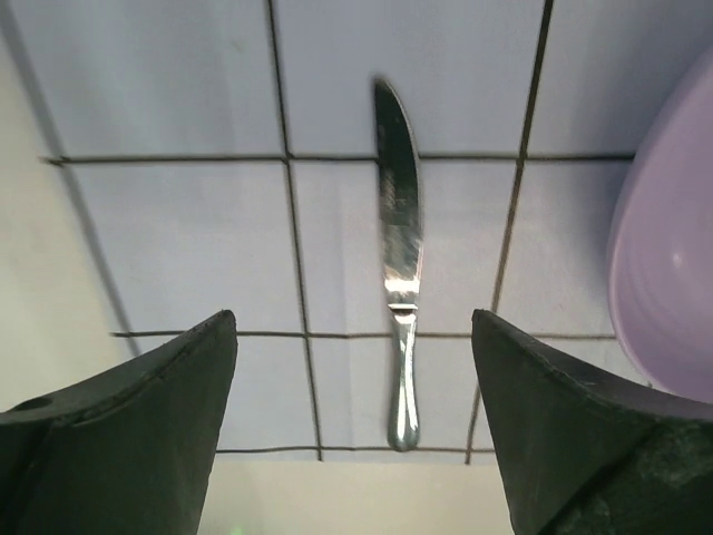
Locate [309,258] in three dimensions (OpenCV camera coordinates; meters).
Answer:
(-0.021, -0.004, 0.177)

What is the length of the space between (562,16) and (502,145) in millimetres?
41

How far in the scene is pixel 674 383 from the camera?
0.581 feet

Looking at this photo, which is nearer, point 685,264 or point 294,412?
point 685,264

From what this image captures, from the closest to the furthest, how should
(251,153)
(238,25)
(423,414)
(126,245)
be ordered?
1. (238,25)
2. (251,153)
3. (126,245)
4. (423,414)

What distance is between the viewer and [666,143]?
0.399 ft

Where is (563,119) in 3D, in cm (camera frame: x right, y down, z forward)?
(6.8, -5.0, 14.4)

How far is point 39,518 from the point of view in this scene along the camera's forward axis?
0.202ft

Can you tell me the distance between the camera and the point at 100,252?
0.587ft

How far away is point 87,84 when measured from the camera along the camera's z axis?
0.144m

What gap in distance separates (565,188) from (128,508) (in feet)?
0.522

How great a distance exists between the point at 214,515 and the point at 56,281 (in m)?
0.192

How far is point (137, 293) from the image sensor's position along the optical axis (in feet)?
0.622

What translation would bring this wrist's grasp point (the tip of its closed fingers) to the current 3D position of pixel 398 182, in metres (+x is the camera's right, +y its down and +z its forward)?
(0.016, -0.050, 0.009)

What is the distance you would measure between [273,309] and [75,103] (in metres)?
0.105

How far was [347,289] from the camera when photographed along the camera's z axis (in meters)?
0.185

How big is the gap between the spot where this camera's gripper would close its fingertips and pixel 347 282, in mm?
36

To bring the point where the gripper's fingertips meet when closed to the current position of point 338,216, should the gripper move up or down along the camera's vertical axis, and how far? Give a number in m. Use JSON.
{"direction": "up", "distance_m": 0.038}

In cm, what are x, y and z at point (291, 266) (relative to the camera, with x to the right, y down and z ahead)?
(-2.8, -0.1, 17.9)

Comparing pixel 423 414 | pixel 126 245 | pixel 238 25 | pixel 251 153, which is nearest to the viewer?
pixel 238 25

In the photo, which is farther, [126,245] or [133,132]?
[126,245]

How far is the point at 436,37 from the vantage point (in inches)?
5.23

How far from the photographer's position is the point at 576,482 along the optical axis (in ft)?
0.259

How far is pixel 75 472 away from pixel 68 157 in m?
0.134

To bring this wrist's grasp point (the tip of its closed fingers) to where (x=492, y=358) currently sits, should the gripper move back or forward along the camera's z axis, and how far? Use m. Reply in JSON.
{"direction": "back", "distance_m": 0.022}

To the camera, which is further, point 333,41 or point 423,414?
point 423,414

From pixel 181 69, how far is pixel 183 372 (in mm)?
99
